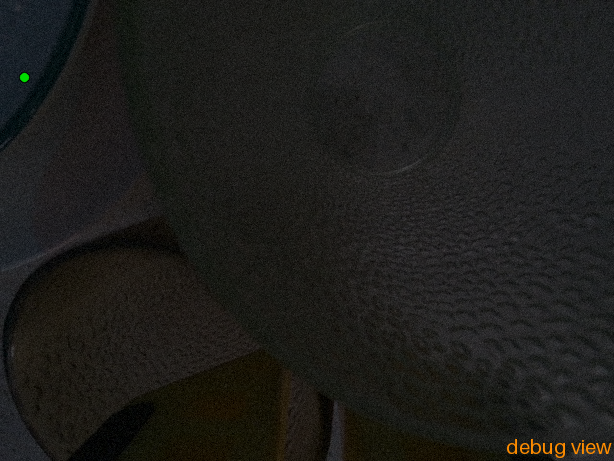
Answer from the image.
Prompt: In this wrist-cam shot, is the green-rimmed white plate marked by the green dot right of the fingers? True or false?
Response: False.

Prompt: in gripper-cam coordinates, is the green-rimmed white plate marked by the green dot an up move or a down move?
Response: Up.

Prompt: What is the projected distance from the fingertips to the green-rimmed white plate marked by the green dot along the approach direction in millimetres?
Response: Approx. 37 mm.

